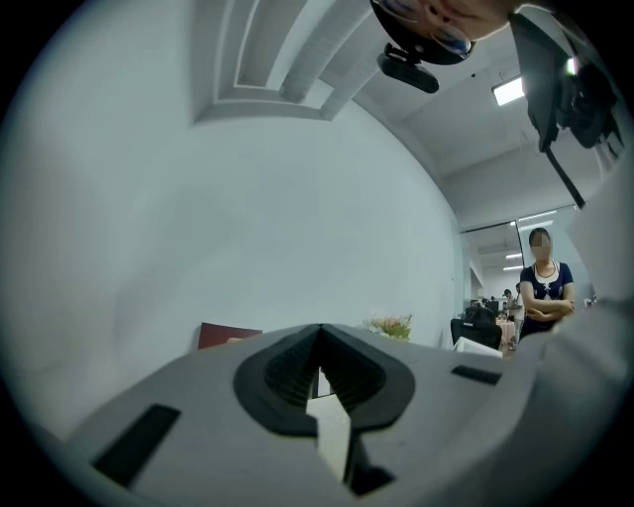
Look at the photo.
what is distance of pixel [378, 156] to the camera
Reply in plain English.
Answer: Looking through the camera, pixel [378, 156] is about 82.8 centimeters away.
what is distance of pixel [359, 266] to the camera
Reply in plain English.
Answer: Looking through the camera, pixel [359, 266] is about 58.9 centimeters away.
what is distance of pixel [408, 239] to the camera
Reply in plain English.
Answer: Looking through the camera, pixel [408, 239] is about 83.1 centimeters away.
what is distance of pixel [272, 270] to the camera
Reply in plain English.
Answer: Looking through the camera, pixel [272, 270] is about 42.3 centimeters away.
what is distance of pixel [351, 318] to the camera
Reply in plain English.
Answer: Looking through the camera, pixel [351, 318] is about 53.4 centimeters away.
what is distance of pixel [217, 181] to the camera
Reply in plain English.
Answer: Looking through the camera, pixel [217, 181] is about 37.2 centimeters away.
